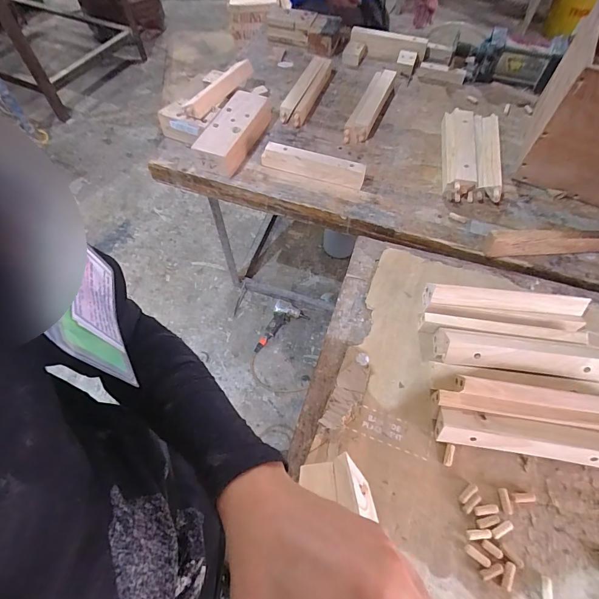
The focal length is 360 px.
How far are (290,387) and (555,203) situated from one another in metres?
0.98

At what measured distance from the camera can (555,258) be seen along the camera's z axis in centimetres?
68.7

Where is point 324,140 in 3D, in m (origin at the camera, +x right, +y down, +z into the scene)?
(0.058, -0.376, 0.847)

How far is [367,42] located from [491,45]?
31.9 cm

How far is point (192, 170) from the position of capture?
809 millimetres

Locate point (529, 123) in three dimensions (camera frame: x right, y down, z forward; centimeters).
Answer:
(56.9, -43.5, 89.0)

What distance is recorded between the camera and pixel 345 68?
98.2 centimetres

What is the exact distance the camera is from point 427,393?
55.2 cm

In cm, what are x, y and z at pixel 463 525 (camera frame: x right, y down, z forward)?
(21.2, 29.3, 46.6)

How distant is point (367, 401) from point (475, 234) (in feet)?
1.36

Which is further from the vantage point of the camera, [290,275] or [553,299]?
[290,275]

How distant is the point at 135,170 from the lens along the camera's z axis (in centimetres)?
188.9

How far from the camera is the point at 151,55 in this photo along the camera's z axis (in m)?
2.31

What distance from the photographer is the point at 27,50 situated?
1857mm

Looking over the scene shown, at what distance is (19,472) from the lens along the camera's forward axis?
0.511 feet

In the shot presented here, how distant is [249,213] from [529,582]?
1578mm

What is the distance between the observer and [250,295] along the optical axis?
152.8cm

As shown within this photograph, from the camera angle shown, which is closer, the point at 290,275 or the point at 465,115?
the point at 465,115

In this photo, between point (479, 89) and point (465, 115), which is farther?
point (479, 89)

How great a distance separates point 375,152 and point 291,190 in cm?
22.2

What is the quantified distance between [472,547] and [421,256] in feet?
1.50

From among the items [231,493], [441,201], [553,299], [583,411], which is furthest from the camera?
[441,201]

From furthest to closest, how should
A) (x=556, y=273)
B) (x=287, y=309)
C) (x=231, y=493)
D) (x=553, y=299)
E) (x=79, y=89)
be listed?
(x=79, y=89)
(x=287, y=309)
(x=556, y=273)
(x=553, y=299)
(x=231, y=493)
